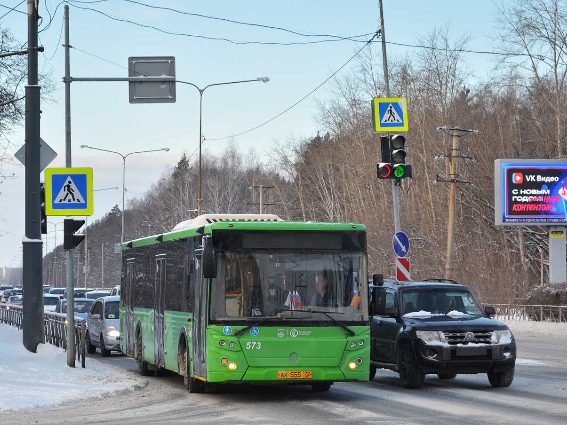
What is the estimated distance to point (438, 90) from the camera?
190 ft

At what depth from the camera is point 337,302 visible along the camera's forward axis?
12545 mm

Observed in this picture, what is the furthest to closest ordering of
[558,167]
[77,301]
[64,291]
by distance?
1. [64,291]
2. [558,167]
3. [77,301]

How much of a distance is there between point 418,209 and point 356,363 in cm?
4729

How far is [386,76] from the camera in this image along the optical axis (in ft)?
84.9

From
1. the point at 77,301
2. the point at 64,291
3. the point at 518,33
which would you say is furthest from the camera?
the point at 64,291

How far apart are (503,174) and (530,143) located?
2403cm

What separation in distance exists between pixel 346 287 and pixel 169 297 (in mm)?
3734

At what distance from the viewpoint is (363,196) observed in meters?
69.0

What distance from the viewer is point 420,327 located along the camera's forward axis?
46.4 ft

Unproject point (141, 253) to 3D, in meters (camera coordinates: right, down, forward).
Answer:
(-2.89, 0.83, 18.01)

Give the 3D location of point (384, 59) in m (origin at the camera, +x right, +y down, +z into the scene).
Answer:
(3.00, -4.54, 26.45)

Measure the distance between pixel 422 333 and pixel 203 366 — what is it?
3646 mm

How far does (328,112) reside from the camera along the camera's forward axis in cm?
6864

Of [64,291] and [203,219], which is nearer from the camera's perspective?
[203,219]

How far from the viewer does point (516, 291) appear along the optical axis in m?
41.0

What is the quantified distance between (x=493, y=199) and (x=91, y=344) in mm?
36201

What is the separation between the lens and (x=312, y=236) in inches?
500

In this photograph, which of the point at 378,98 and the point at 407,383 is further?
the point at 378,98

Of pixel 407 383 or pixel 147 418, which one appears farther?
pixel 407 383

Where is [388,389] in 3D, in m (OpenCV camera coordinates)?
(1.70, 2.87, 14.47)

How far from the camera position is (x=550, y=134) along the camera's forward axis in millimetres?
57275

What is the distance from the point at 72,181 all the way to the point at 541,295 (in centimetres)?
2268
